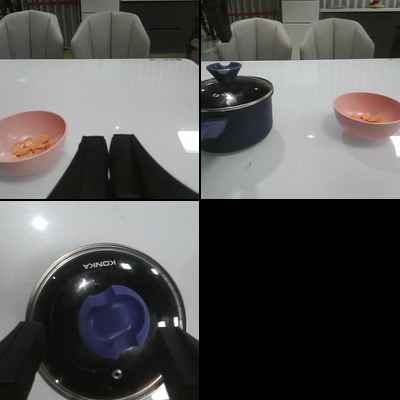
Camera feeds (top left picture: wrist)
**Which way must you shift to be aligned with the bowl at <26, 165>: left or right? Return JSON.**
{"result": "left"}

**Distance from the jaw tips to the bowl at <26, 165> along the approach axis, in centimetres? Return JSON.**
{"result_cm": 12.0}

